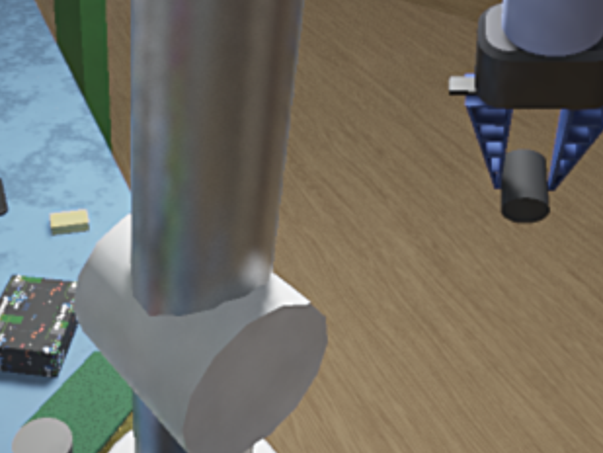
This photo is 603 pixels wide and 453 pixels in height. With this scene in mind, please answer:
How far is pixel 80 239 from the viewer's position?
0.780m

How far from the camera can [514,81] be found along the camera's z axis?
52.7cm

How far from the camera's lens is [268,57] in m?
0.318

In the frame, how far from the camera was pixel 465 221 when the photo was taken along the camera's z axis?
7.913ft

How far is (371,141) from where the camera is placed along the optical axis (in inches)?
108.60

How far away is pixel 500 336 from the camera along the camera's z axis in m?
2.018

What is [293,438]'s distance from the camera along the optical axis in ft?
5.552

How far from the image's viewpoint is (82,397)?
1.879 ft

